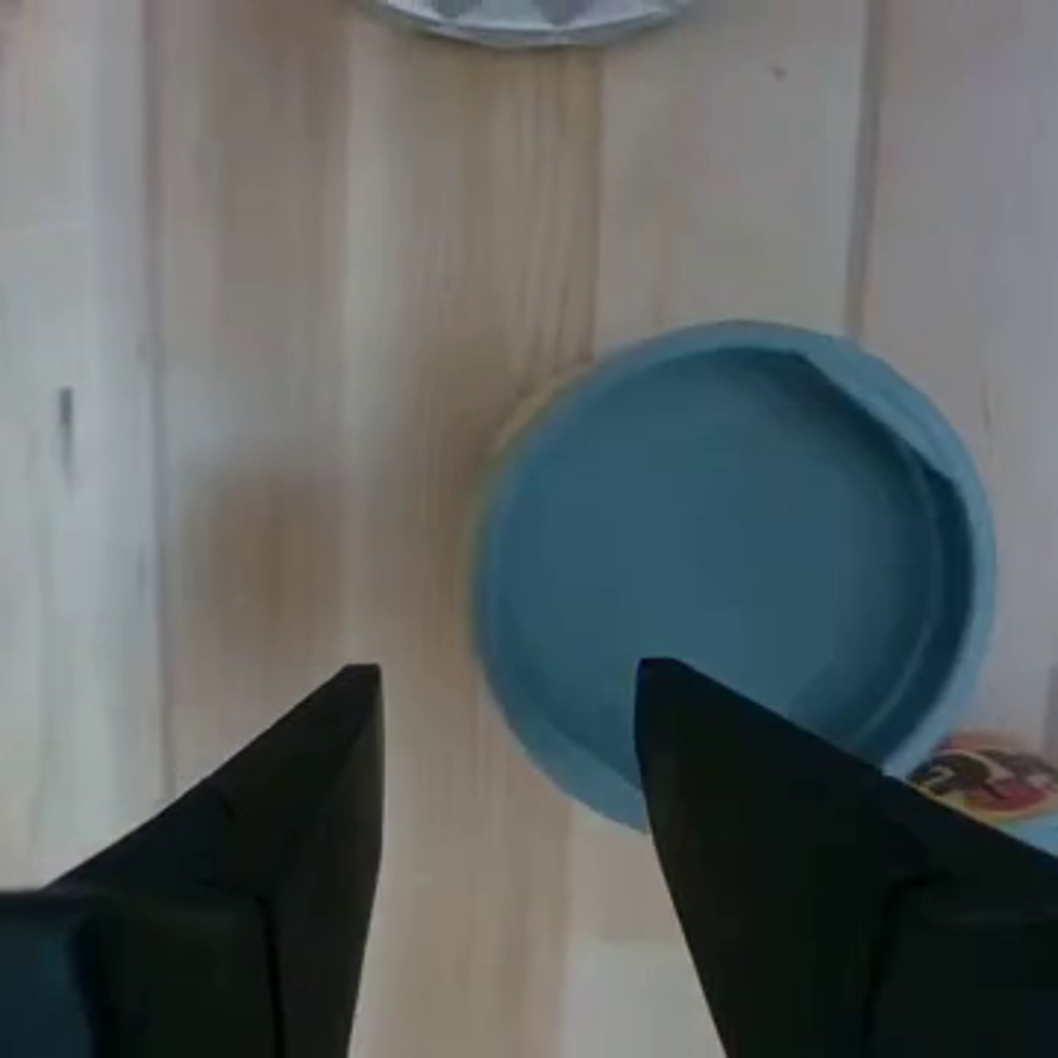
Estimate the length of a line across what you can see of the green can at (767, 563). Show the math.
Actual size ≈ 6.3 cm
Edge pixels: (473, 602), (992, 534)
Size in pixels = √((992 − 473)² + (602 − 534)²) = 523 px
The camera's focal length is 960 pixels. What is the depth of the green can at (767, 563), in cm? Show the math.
Depth = focal length × actual size ÷ size in pixels = 960 × 6.3 ÷ 523 = 11.6 cm
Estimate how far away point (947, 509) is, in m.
0.116
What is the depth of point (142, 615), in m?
0.176
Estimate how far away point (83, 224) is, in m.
0.166
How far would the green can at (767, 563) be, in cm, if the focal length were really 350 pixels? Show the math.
Depth = focal length × actual size ÷ size in pixels = 350 × 6.3 ÷ 523 = 4.2 cm
